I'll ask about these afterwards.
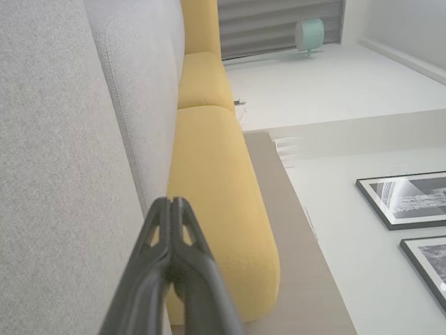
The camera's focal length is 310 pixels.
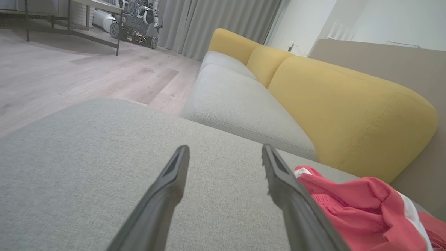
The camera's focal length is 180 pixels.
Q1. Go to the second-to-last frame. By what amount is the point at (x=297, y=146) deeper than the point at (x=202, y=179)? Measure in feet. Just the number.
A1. 3.5

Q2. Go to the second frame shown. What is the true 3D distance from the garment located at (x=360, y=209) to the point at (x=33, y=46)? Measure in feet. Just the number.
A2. 7.3

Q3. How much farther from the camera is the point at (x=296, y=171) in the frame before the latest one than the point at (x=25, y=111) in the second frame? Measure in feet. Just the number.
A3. 4.5

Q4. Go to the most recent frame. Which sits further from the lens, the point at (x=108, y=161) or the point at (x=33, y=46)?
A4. point at (x=33, y=46)

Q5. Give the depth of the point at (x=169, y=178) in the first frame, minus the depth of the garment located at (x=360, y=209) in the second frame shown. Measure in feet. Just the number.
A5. 2.8

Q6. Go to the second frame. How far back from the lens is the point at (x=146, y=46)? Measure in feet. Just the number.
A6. 9.8

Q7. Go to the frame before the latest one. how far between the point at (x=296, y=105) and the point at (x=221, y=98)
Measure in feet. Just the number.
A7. 2.6

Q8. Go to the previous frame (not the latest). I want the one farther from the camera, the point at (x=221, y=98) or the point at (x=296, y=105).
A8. point at (x=296, y=105)

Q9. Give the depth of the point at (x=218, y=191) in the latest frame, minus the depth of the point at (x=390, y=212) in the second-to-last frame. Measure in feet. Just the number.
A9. -4.8

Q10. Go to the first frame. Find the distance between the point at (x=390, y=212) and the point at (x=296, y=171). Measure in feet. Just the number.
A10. 2.0

